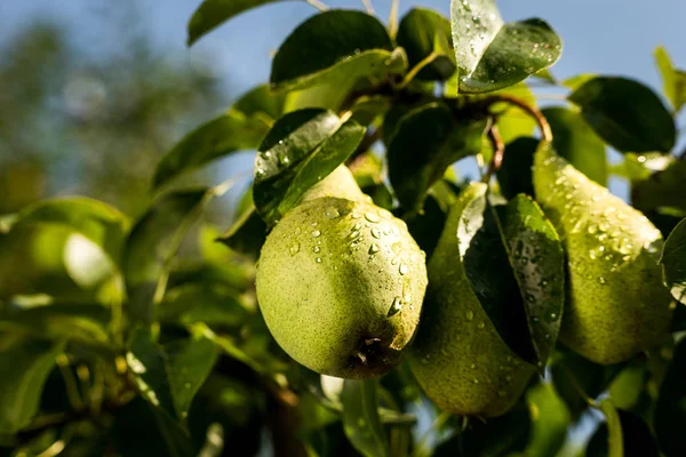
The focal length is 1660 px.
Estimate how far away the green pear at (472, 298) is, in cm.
71.8
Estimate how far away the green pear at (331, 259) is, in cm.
68.0
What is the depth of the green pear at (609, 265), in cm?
71.7
